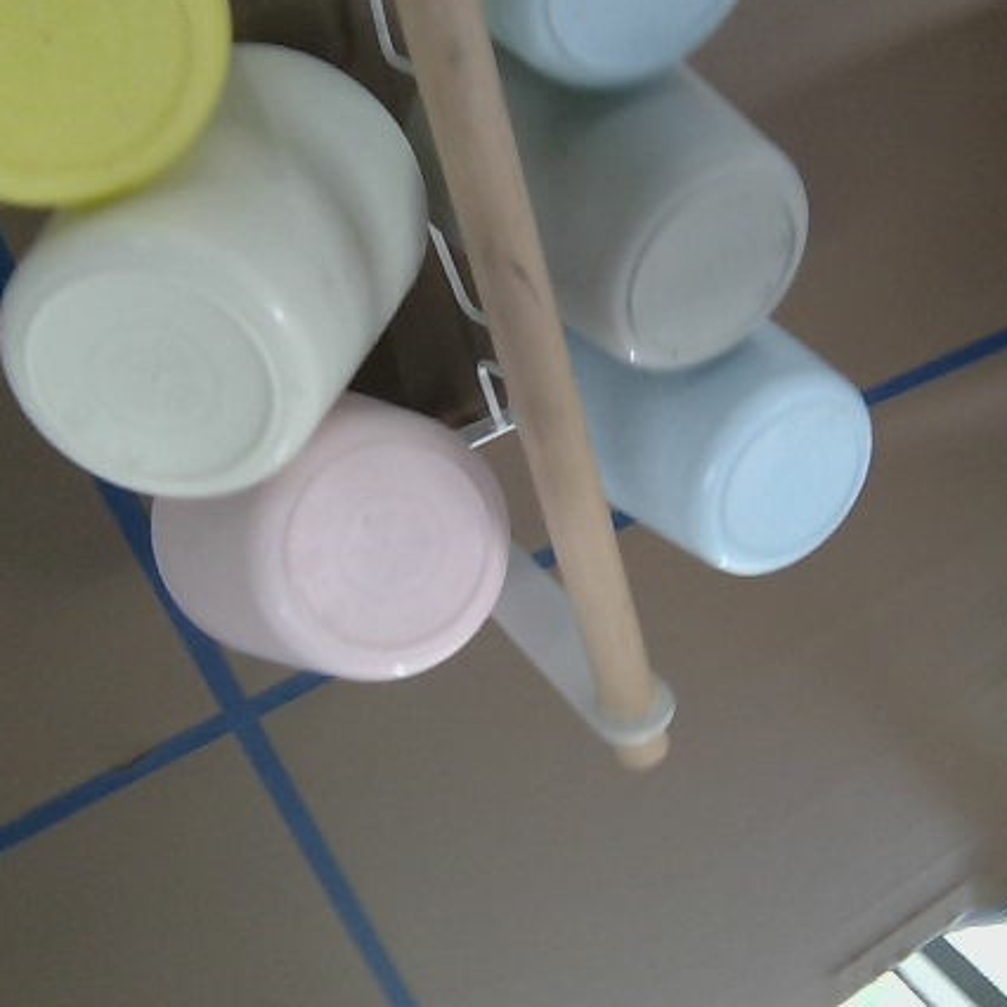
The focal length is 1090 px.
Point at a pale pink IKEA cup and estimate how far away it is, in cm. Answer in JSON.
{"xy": [355, 568], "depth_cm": 22.2}
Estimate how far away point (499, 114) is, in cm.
18.4
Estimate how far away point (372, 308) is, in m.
0.230
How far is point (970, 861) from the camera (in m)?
0.673
